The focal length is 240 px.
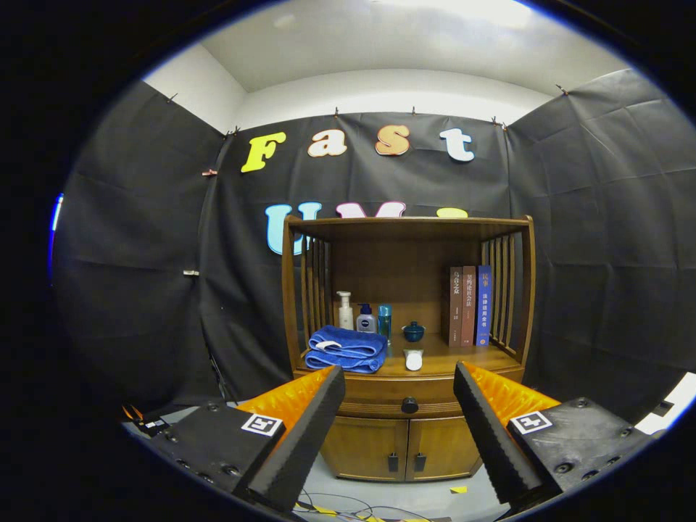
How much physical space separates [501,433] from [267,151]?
166.6 cm

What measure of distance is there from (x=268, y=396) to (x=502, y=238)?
675 millimetres

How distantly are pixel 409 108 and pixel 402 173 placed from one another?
2.292 feet

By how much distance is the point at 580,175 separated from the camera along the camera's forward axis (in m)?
0.601

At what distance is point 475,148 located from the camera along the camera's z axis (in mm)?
1157

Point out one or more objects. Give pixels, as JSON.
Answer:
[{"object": "brown wooden shelf cabinet", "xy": [409, 348]}]

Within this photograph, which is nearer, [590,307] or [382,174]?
[590,307]

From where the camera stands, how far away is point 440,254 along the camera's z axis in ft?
2.540

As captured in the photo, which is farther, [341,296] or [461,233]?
[341,296]

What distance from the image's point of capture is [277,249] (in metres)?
1.205

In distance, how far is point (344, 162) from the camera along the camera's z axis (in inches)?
49.65

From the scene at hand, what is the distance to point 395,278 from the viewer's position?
0.800m

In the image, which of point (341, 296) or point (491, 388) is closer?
point (491, 388)

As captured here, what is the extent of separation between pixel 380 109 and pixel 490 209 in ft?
3.600

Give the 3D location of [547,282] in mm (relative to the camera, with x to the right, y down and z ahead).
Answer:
(911, 108, 814)

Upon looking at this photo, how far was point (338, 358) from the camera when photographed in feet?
1.620

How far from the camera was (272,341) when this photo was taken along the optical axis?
120.7cm

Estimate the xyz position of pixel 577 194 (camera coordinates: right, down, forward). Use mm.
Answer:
(975, -367, 634)
